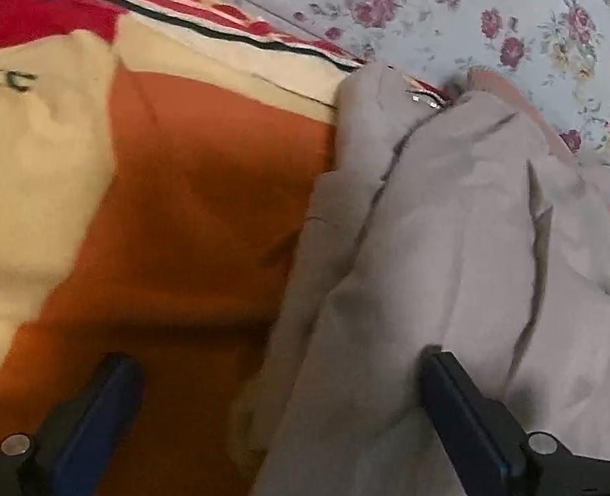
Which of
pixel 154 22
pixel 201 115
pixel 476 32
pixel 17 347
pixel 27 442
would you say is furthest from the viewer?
pixel 476 32

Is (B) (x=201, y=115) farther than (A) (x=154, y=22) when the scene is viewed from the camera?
No

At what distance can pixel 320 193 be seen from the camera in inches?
5.57

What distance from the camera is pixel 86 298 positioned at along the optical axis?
0.11 meters

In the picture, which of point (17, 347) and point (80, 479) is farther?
point (17, 347)

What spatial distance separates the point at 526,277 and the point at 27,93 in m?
0.20

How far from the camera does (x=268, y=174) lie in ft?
0.56

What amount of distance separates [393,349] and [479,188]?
7.0cm

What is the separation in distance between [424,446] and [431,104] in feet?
0.54

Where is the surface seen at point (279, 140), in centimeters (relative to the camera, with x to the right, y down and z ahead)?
(-1.1, -4.8, 18.5)

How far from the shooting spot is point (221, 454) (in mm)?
107

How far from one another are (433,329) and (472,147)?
0.08 metres

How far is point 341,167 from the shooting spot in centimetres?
15.2

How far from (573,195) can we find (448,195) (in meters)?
0.08

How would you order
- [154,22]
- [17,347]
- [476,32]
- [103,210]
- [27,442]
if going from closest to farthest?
[27,442] → [17,347] → [103,210] → [154,22] → [476,32]

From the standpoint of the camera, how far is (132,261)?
123 millimetres

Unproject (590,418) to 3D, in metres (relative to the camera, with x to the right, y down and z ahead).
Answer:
(0.099, 0.058, 0.109)

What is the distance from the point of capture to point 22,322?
0.10 metres

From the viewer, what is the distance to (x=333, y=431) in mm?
93

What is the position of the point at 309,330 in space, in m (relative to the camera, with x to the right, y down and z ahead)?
(0.001, 0.023, 0.113)

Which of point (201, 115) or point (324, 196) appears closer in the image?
point (324, 196)

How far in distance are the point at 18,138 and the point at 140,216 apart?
0.06 meters

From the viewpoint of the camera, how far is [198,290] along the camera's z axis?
4.95 inches
